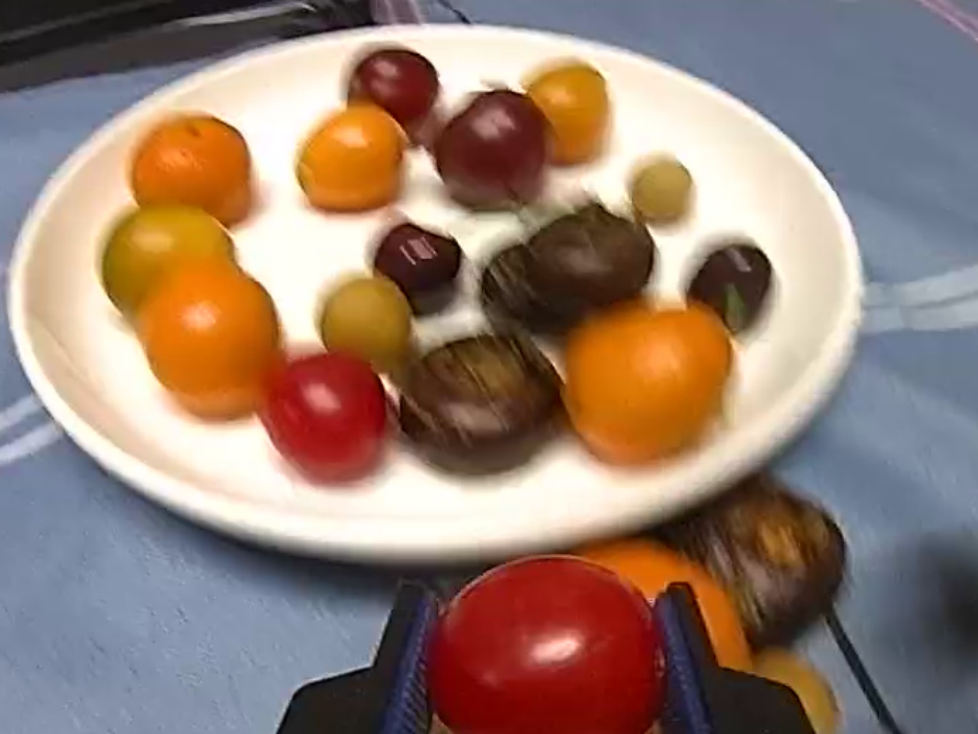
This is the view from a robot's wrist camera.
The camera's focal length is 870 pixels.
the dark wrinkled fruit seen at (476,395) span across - 3.8 cm.
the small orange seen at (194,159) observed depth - 25.7 cm.
